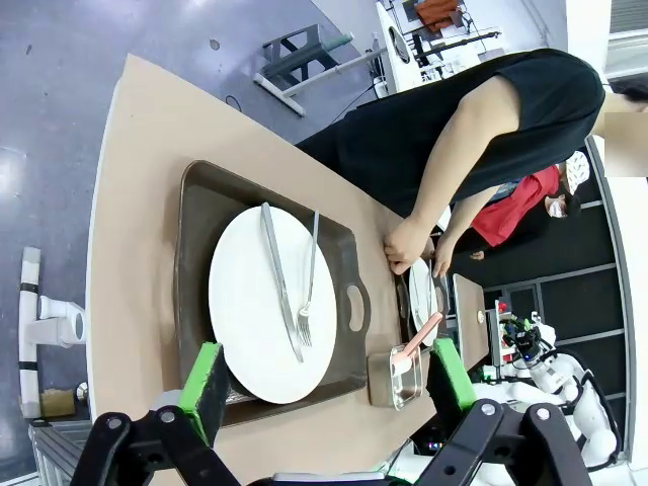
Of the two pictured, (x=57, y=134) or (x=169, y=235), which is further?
(x=57, y=134)

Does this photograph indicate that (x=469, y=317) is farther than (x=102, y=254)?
Yes

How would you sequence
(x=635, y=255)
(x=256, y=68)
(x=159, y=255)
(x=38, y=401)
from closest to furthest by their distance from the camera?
(x=159, y=255) → (x=38, y=401) → (x=256, y=68) → (x=635, y=255)

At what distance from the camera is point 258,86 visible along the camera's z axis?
6.684ft

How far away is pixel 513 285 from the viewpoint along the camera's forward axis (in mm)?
4322

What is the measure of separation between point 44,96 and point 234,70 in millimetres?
1142

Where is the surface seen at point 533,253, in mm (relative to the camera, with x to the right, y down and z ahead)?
(2661, 64, 4155)

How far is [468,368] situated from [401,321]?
145.6 centimetres

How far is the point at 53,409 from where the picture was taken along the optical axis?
82.8cm

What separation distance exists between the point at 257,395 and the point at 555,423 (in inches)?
14.24

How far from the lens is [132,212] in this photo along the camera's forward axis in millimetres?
332

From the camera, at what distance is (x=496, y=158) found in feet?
2.33

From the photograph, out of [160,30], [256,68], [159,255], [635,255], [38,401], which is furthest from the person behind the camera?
[635,255]

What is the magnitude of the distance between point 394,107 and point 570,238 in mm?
4175

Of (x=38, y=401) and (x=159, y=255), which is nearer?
(x=159, y=255)

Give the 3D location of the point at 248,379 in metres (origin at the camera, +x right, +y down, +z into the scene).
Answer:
(-0.084, 0.147, 0.391)

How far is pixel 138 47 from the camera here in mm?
1329

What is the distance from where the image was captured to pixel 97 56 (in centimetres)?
114.8

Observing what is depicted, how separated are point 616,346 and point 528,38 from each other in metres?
4.24

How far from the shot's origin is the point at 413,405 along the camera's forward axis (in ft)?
2.82

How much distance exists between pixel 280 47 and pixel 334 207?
204.8 cm

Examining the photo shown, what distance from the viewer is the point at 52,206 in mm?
963

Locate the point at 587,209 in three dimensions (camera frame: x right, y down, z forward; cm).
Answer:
(324.5, -48.5, 368.5)
